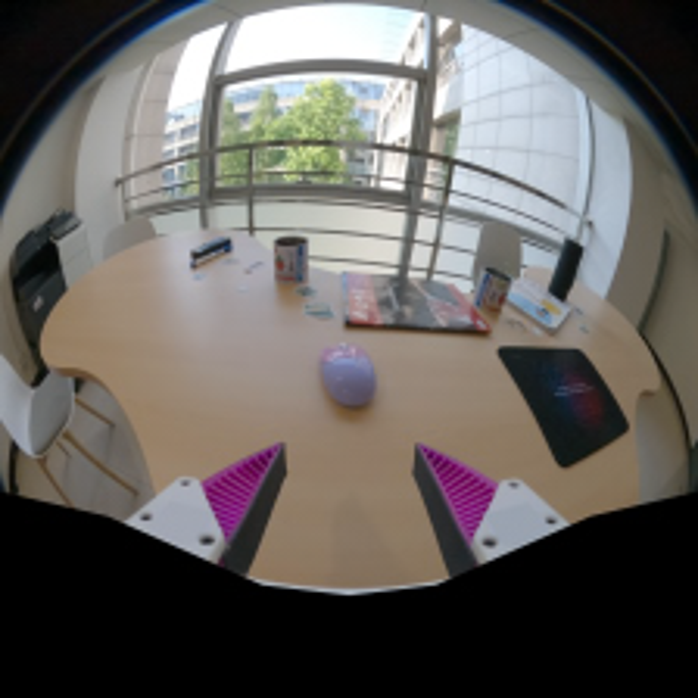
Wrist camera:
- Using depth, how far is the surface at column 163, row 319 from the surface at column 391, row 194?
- About 1675 mm.
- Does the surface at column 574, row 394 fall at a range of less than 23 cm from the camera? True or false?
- False.
